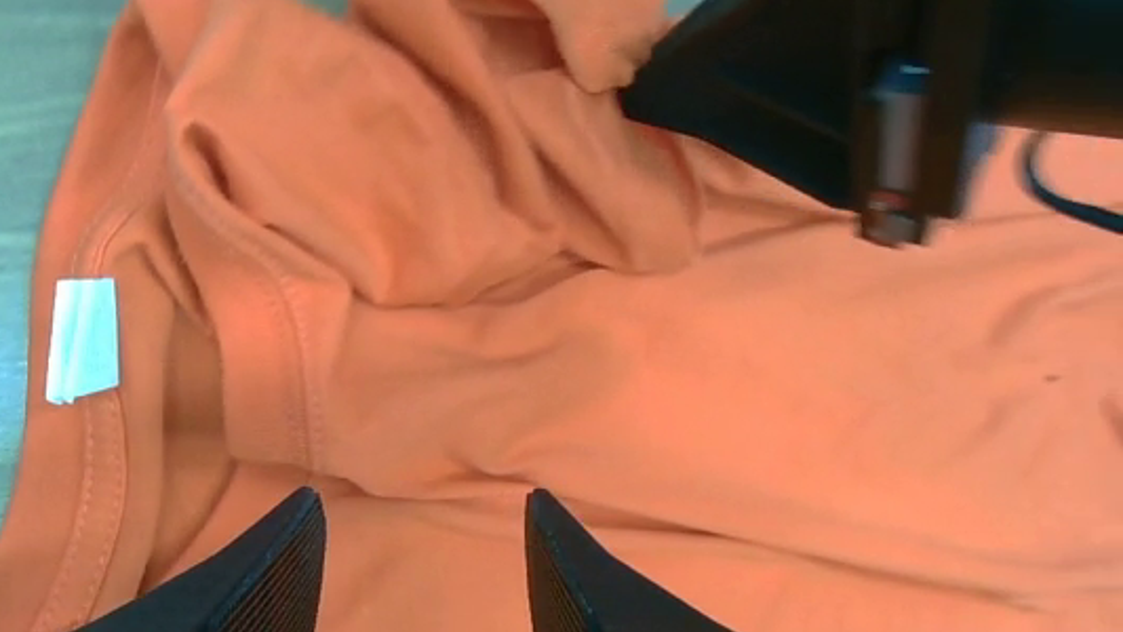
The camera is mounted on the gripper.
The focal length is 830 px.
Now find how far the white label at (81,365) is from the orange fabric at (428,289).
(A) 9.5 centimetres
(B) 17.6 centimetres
(A)
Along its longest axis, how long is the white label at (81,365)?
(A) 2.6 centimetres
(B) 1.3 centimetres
(A)
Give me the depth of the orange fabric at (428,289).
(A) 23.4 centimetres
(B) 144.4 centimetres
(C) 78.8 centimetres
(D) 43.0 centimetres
(A)
